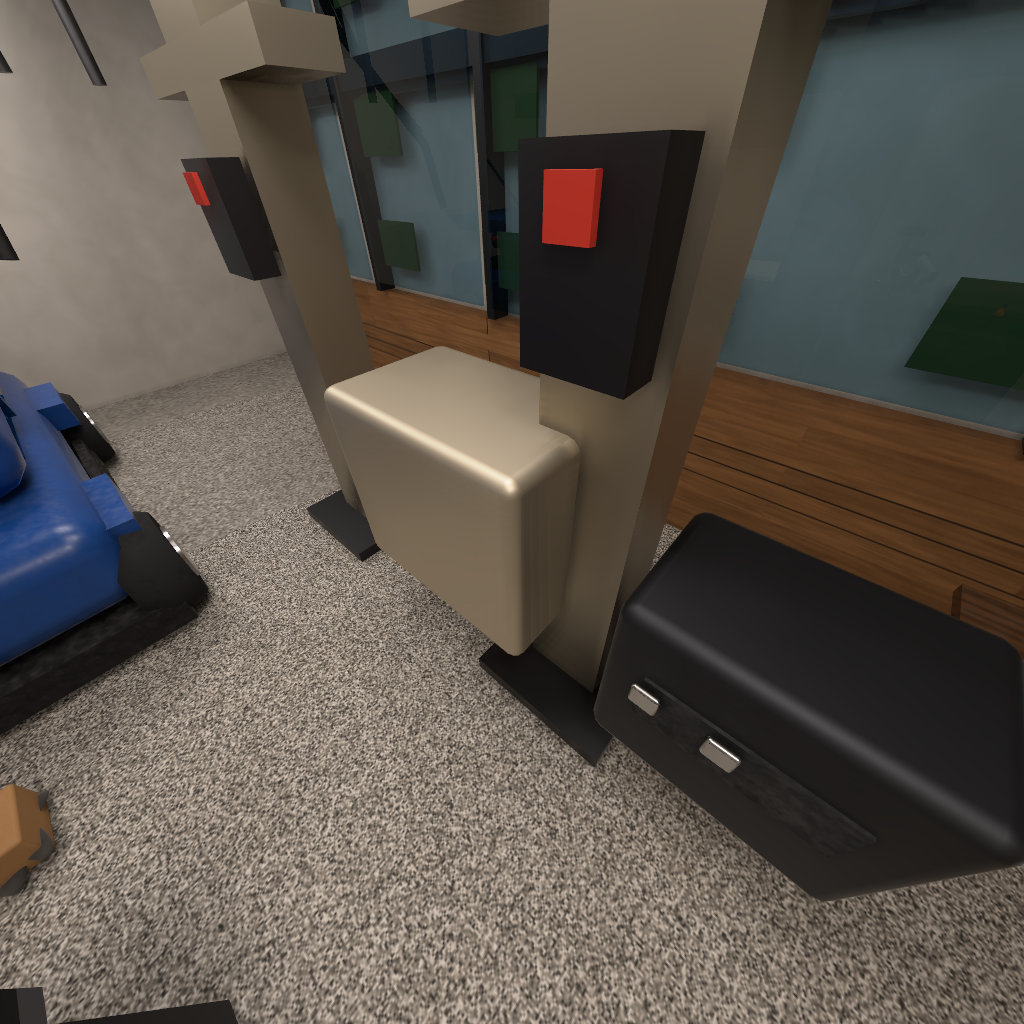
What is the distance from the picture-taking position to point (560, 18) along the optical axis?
0.671 meters

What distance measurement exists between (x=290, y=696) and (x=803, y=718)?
212.1 centimetres

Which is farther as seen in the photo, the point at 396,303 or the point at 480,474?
the point at 396,303

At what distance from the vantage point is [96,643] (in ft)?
6.415

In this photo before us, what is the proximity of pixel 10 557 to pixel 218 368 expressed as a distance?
4.281 metres

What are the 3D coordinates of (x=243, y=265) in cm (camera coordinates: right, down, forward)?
(-116.2, -106.6, 172.2)

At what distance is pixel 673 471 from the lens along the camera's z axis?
1.217 meters

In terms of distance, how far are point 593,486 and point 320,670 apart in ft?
5.831

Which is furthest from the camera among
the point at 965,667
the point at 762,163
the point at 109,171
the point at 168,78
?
the point at 109,171

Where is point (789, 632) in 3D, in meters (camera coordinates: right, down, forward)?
(0.635, 0.276, 0.912)

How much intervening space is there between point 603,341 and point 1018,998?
2347 millimetres

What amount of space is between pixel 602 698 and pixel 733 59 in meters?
1.436

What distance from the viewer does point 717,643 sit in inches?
35.25

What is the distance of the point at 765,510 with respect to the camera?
230.9 cm

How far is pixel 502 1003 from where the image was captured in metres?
1.247

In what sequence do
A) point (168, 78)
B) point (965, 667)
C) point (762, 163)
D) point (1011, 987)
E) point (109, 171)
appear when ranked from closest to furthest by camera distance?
point (762, 163) < point (965, 667) < point (1011, 987) < point (168, 78) < point (109, 171)

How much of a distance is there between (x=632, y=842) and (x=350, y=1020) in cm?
105.1

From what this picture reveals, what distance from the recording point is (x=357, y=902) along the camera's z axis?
1424mm

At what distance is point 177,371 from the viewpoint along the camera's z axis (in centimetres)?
480.5

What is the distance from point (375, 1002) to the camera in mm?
1254

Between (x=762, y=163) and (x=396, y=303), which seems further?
(x=396, y=303)

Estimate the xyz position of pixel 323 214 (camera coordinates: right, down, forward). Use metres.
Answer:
(-0.842, -1.329, 1.778)

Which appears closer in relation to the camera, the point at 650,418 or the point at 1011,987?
the point at 650,418
